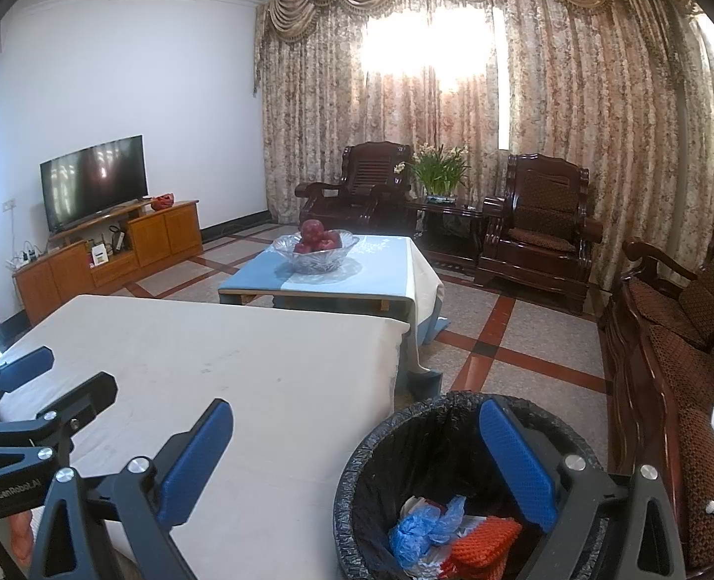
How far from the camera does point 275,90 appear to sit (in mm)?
3342

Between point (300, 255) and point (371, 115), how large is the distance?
2.612 meters

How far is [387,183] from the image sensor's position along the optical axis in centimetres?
274.2

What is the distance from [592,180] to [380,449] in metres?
2.711

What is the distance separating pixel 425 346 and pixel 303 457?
1.133 metres

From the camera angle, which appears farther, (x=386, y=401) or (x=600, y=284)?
(x=600, y=284)

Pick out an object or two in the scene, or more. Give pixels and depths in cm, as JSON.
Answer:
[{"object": "black plastic bag", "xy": [456, 491], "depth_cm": 41.3}, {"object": "cream-clothed table", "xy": [237, 371], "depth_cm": 51.1}, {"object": "crumpled blue plastic bag", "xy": [424, 526], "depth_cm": 33.9}]

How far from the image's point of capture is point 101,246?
6.857ft

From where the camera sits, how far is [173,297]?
2029mm

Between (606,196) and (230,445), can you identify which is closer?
(230,445)

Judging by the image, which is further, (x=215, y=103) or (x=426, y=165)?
(x=215, y=103)

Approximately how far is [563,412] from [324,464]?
109.2 centimetres

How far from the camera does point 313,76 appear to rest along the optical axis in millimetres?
3000

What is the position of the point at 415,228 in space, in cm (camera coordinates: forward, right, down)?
(264.4, 51.3, -54.8)

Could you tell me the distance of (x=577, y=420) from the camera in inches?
35.21

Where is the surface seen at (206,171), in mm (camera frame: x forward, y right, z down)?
(3187, -1808, -1460)

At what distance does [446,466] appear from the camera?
1.348 ft

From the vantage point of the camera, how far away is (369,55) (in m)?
2.542
